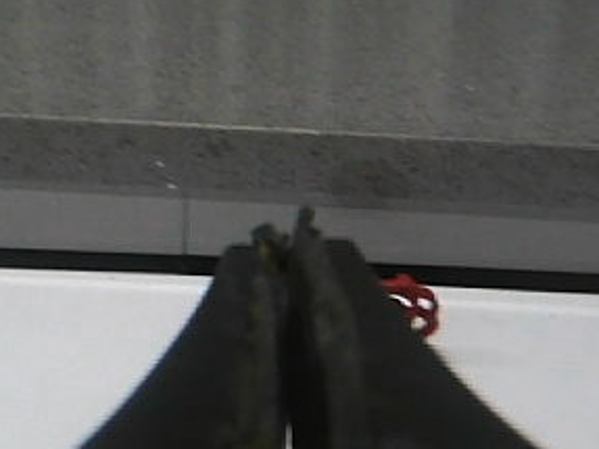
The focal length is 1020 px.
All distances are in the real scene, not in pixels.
Measured point to point, pixel (353, 237) and pixel (524, 383) are 5.2 inches apart.
A straight line from pixel (255, 136) to pixel (570, 337) would be 8.2 inches long.
The distance between the lens and pixel (32, 351) is 21.6 inches.
As for pixel (232, 262) and pixel (255, 136), the farther away is pixel (255, 136).
Taking depth into account, pixel (489, 180) and pixel (232, 262) are 19.1 inches apart.
